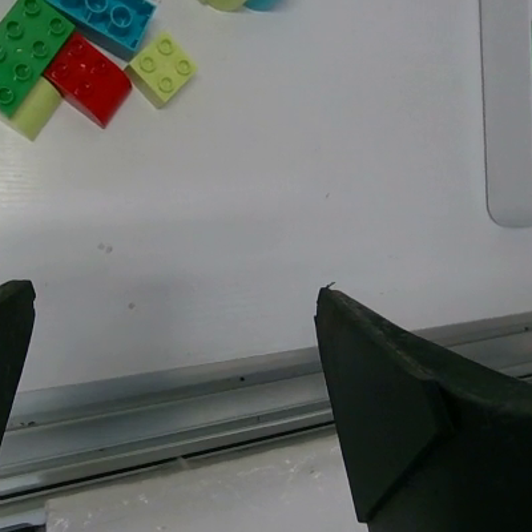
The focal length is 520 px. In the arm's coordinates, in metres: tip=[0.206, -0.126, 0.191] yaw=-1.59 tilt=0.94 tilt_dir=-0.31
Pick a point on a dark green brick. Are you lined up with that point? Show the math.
Dark green brick: at (20, 48)
Spot straight below the gripper: (75, 264)
Offset right in the image ~ -0.034 m
Offset up in the image ~ 0.117 m
Image right, in the arm's axes = (cos(yaw), sin(yaw)) = (cos(-1.59), sin(-1.59)) = (-0.019, -1.000)
Image up, in the arm's axes = (-sin(yaw), cos(yaw)) = (1.000, -0.019)
Move = offset right * image right + offset up * image up = -0.034 * (-0.019, -1.000) + 0.117 * (1.000, -0.019) = (0.118, 0.032) m
Goal = tip + move = (0.206, -0.126) + (0.118, 0.032) = (0.324, -0.094) m
Length of the move = sqrt(0.118**2 + 0.032**2) = 0.122 m
Lined up (within 0.02 m)? 0.122 >= 0.02, so no
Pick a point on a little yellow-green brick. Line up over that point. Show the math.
Little yellow-green brick: at (161, 68)
Spot straight below the gripper: (75, 264)
Offset right in the image ~ 0.048 m
Offset up in the image ~ 0.119 m
Image right, in the arm's axes = (cos(yaw), sin(yaw)) = (cos(-1.59), sin(-1.59)) = (-0.019, -1.000)
Image up, in the arm's axes = (-sin(yaw), cos(yaw)) = (1.000, -0.019)
Move = offset right * image right + offset up * image up = 0.048 * (-0.019, -1.000) + 0.119 * (1.000, -0.019) = (0.118, -0.050) m
Goal = tip + move = (0.206, -0.126) + (0.118, -0.050) = (0.324, -0.176) m
Length of the move = sqrt(0.118**2 + (-0.050)**2) = 0.128 m
Lined up already (within 0.02 m)? 0.128 >= 0.02, so no
